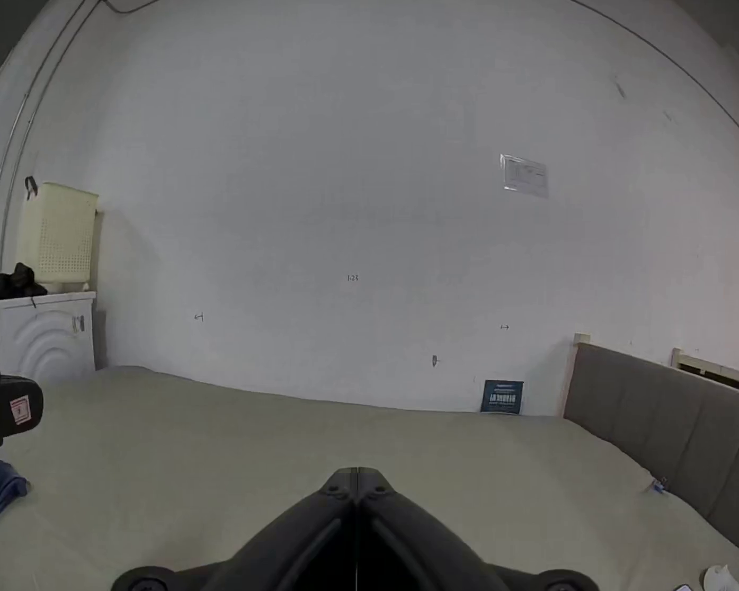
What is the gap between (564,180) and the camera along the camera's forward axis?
3.656 ft

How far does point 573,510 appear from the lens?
16.61 inches

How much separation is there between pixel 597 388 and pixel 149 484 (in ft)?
4.35

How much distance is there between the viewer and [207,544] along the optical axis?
1.007 ft

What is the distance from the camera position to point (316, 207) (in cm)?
113.5

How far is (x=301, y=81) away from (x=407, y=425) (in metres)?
1.48

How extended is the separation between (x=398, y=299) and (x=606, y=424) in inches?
34.46

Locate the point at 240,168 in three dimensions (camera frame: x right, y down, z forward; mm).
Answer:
(-535, -554, 1145)

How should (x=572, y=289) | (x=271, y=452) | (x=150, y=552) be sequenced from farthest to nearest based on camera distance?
(x=572, y=289), (x=271, y=452), (x=150, y=552)

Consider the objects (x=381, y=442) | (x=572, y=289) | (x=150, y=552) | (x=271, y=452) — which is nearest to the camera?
(x=150, y=552)

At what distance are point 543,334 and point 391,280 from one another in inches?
26.28

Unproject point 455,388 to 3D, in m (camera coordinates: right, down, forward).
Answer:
(0.344, 0.360, 1.116)

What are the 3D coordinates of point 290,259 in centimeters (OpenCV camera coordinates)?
(-30.2, -14.2, 113.5)

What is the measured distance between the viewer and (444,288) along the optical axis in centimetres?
112.3

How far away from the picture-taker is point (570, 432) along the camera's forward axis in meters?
0.84

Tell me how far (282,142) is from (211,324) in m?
0.82

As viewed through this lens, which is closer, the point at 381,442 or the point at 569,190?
the point at 381,442

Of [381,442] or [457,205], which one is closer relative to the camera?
[381,442]

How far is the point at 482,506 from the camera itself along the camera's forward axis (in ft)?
1.57

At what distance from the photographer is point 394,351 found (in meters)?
1.12

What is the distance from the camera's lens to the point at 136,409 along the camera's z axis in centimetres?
72.0

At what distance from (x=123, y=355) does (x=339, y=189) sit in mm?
1303
